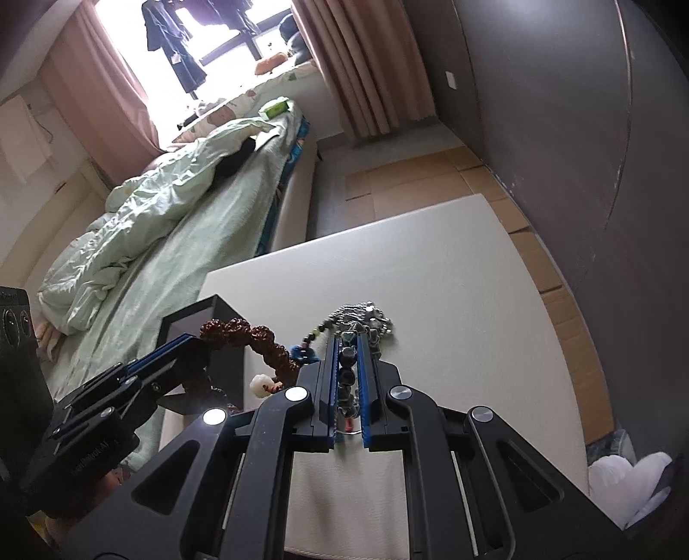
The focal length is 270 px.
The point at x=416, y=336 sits 22 centimetres from the camera.
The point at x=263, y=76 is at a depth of 160 centimetres.
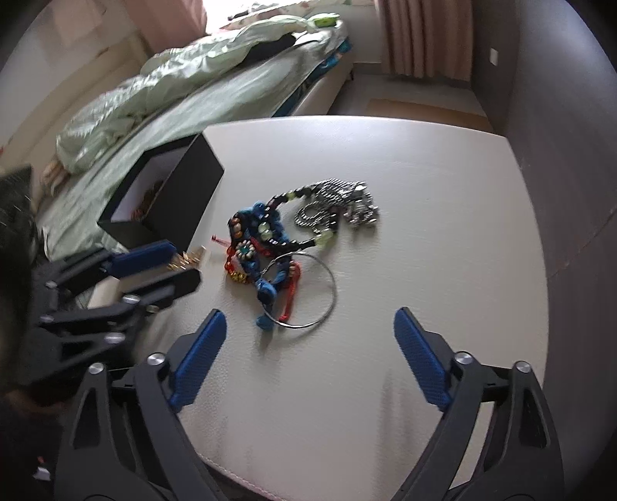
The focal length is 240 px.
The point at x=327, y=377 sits 12 centimetres from the camera.
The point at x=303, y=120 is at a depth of 27 centimetres.
